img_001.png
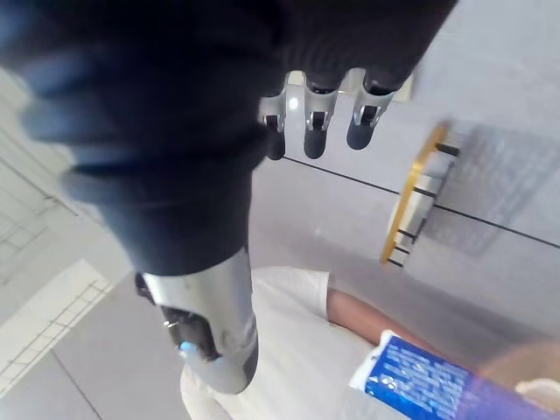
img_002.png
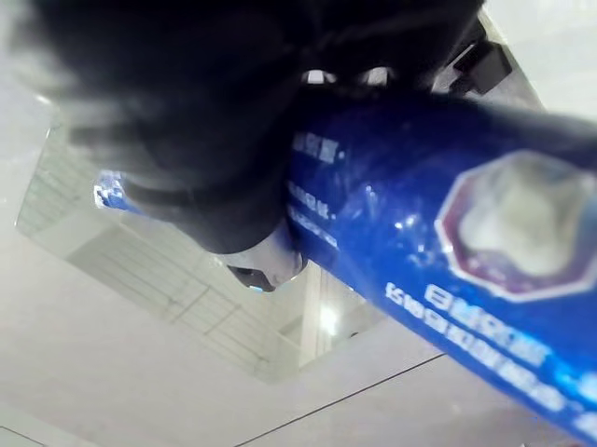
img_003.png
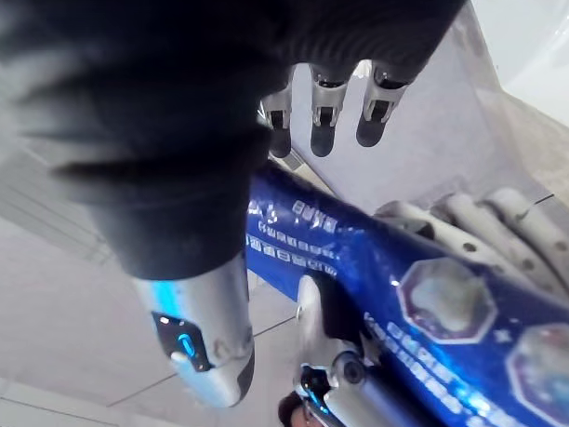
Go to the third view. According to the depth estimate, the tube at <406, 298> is 7.5 centimeters from the camera.
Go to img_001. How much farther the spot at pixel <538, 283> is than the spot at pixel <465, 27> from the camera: 14.0 centimeters.
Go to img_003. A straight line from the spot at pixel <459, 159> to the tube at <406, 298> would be 55.9 centimeters long.
